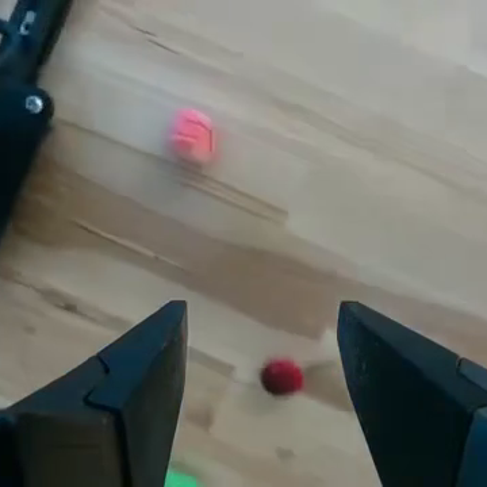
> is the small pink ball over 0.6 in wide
Yes.
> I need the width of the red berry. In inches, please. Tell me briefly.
The real-world width of the red berry is close to 1.0 in.
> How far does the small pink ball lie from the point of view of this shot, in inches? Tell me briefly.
Relative to the camera, the small pink ball sits at a depth of 10.9 in.
